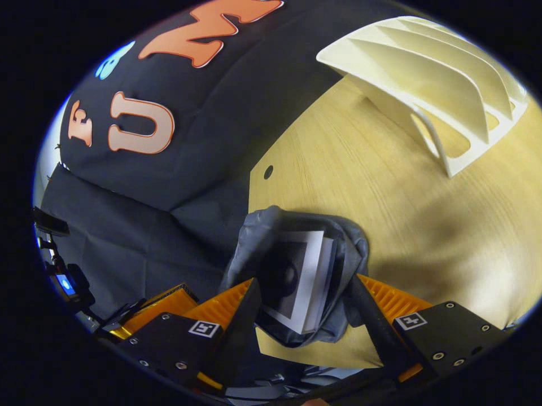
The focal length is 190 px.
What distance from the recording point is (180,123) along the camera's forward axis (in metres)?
0.51

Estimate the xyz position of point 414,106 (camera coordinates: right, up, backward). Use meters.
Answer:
(0.111, 0.092, -0.091)

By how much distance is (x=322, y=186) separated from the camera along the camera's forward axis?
1.185 feet

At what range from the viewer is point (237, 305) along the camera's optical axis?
103mm

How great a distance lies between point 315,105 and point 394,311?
61.8 centimetres

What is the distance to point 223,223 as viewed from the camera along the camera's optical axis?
0.89 meters

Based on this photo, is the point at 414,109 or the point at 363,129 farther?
the point at 363,129

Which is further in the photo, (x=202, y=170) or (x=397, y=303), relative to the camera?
(x=202, y=170)

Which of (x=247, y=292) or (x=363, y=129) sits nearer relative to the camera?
(x=247, y=292)

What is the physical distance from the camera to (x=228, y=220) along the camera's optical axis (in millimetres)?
879

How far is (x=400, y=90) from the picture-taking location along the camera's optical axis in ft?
0.68

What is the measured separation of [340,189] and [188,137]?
553 millimetres

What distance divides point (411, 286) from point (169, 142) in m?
0.79

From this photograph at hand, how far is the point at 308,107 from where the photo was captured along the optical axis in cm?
53.1

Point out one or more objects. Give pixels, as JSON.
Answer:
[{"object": "schoolbag", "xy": [296, 270]}]

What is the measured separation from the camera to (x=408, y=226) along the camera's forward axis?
183 mm

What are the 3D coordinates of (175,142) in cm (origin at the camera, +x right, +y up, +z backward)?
(-36.2, 25.2, -57.1)

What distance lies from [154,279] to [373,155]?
3.789ft
